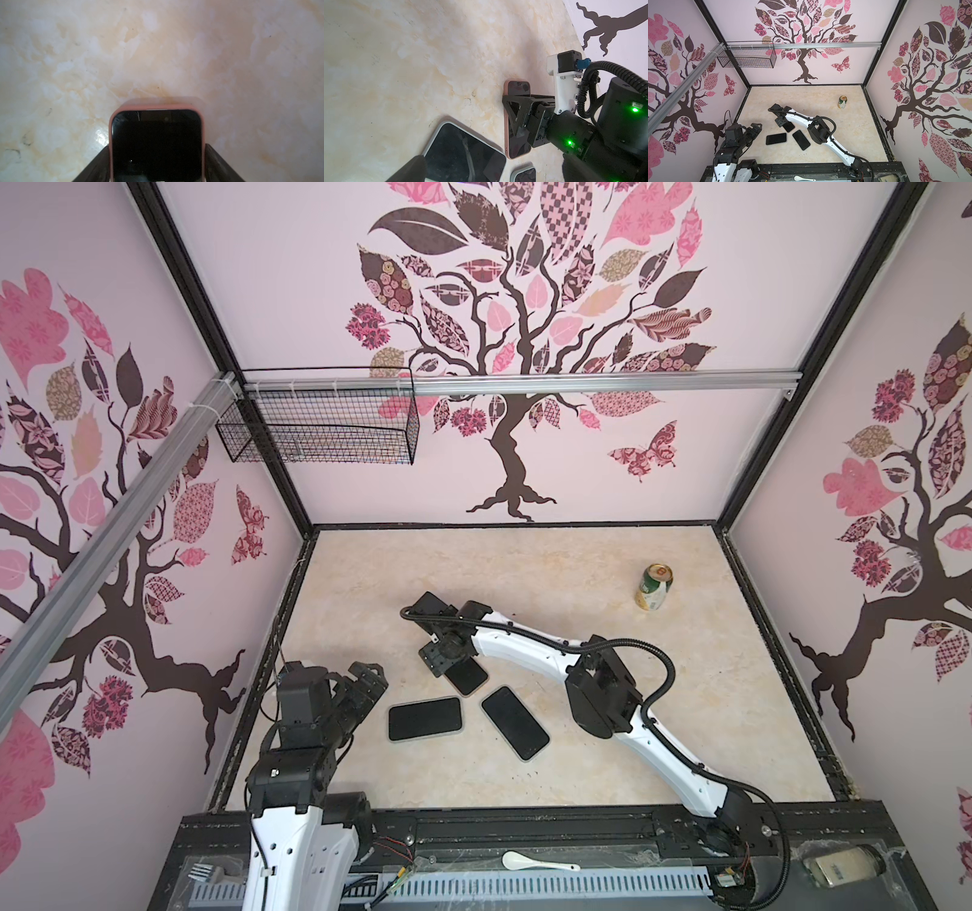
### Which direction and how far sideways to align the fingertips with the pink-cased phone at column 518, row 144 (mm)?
54 right

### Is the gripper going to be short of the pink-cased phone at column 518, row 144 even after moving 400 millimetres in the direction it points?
No

